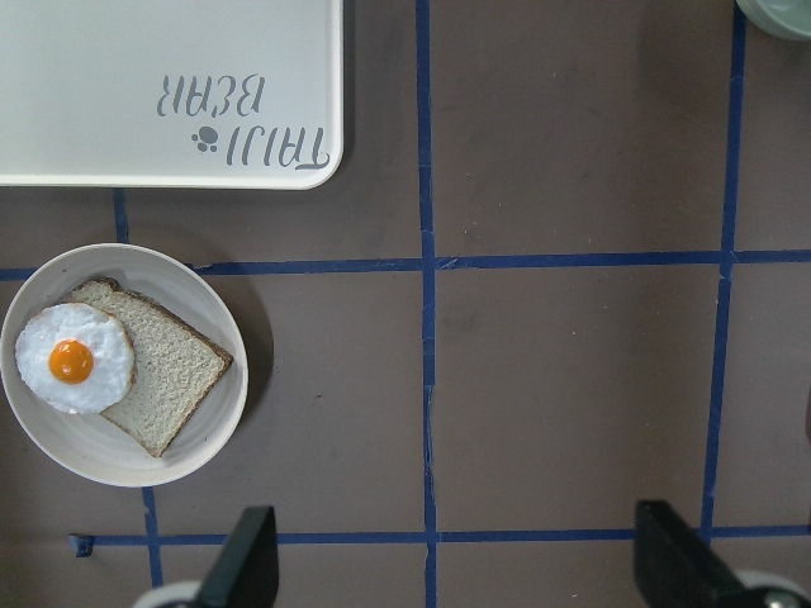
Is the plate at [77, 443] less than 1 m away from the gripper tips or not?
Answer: Yes
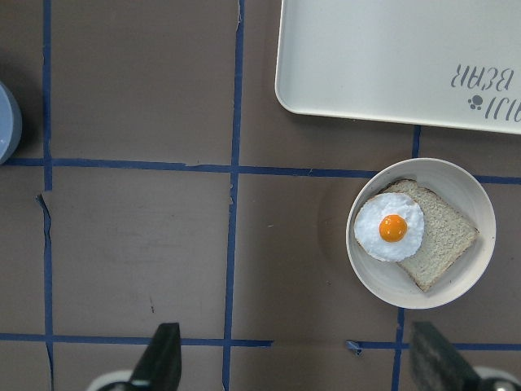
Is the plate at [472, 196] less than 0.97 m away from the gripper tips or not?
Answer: Yes
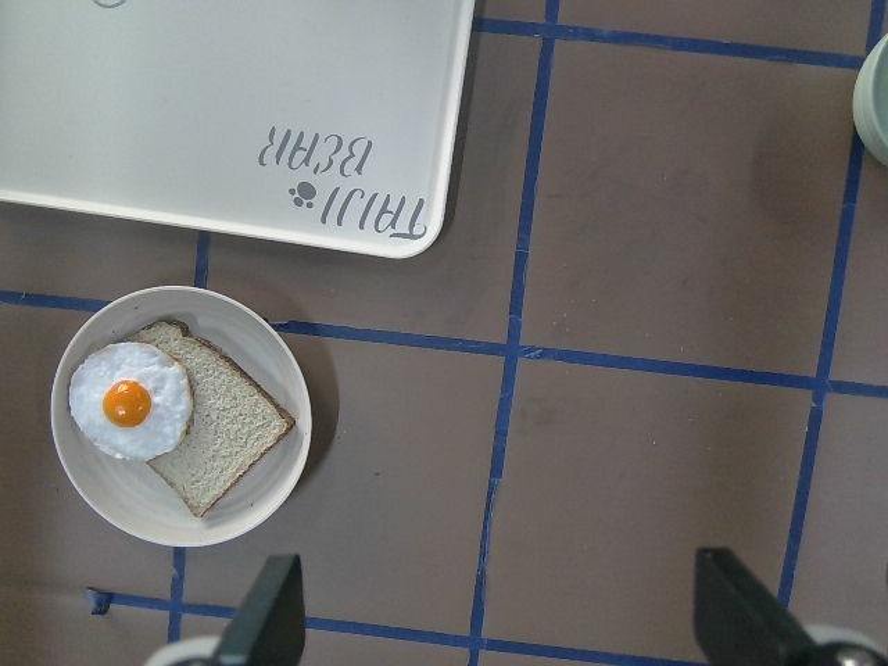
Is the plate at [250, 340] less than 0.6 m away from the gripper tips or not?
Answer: Yes
